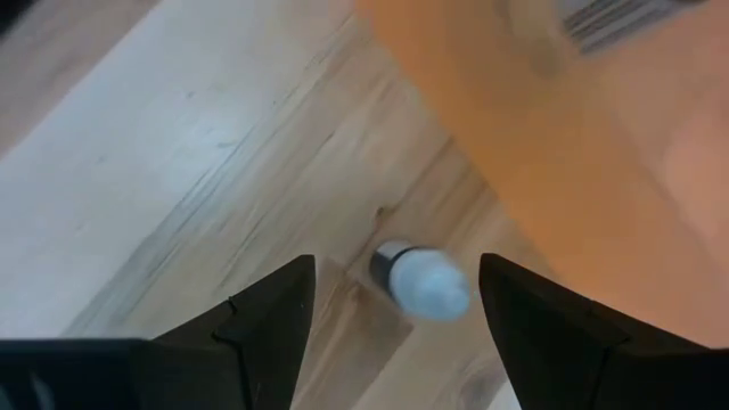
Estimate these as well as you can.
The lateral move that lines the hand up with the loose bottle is 0.4 centimeters right.
